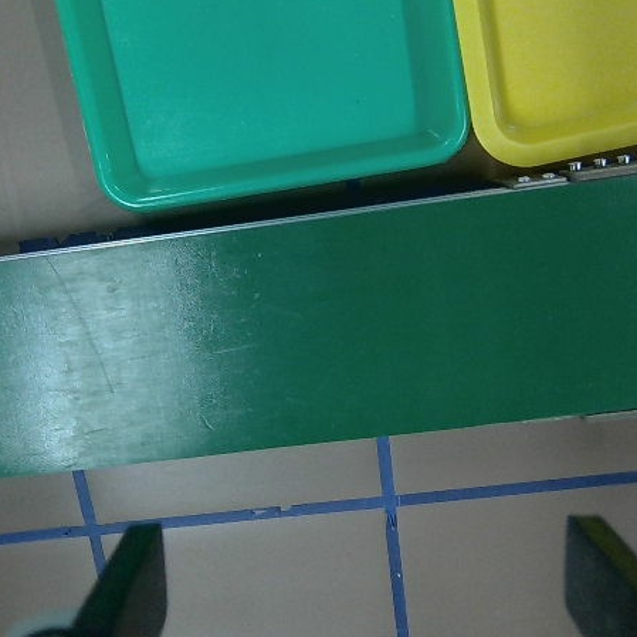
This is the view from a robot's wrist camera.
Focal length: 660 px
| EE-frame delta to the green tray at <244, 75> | Left: 59 millimetres; up: 174 millimetres; forward: 308 millimetres |
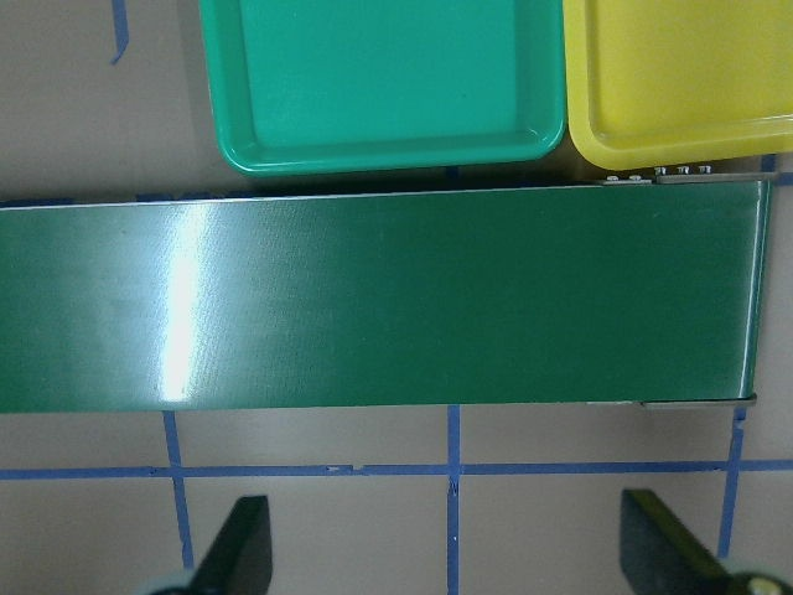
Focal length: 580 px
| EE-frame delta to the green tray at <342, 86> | Left: 55 millimetres; up: 184 millimetres; forward: 289 millimetres |
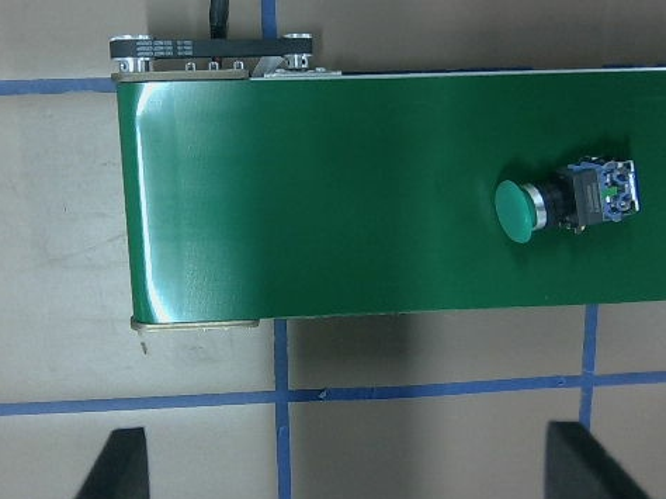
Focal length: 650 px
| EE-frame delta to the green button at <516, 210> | Right: 122 millimetres; up: 28 millimetres; forward: 238 millimetres |
